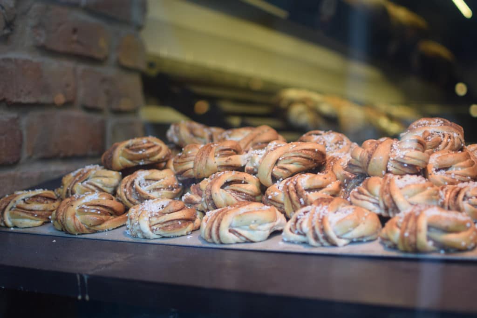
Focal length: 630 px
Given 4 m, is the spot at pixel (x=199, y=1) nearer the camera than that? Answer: yes
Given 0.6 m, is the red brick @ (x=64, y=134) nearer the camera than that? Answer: no
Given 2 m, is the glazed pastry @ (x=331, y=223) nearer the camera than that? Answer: yes
